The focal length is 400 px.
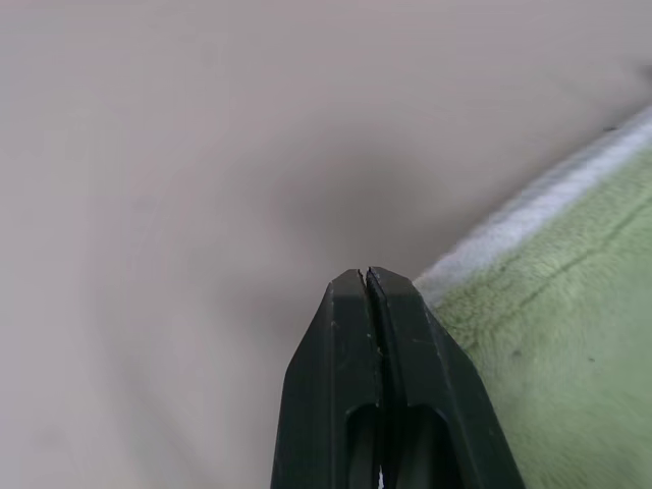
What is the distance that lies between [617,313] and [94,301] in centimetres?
15.9

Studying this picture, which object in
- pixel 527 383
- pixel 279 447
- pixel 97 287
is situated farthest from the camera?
pixel 97 287

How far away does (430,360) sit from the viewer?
6.4 cm

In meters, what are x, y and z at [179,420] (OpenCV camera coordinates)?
(-0.044, 0.053, 0.121)

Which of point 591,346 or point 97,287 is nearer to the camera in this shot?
point 591,346

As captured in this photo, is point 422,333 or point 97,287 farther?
point 97,287

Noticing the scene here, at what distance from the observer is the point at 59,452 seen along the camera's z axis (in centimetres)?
11.9

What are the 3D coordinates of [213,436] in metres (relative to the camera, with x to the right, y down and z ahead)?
(-0.033, 0.057, 0.118)

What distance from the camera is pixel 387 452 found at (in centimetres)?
6.3

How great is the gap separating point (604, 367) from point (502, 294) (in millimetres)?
30

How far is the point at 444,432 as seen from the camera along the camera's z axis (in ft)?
0.184

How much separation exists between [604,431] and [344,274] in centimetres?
6.9

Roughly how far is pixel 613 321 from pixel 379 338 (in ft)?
0.217

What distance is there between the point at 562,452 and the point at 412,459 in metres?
0.050

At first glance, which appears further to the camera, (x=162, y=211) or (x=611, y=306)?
(x=162, y=211)

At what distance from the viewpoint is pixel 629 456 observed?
88 millimetres

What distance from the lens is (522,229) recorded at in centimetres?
10.0

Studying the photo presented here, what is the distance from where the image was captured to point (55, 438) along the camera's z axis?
120mm

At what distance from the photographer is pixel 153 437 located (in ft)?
0.394

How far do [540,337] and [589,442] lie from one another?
2.5 centimetres

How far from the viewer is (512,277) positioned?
3.77 inches

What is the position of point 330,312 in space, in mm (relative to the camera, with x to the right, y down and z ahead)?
(1, 12, 75)

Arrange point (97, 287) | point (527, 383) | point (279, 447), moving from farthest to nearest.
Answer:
point (97, 287), point (527, 383), point (279, 447)
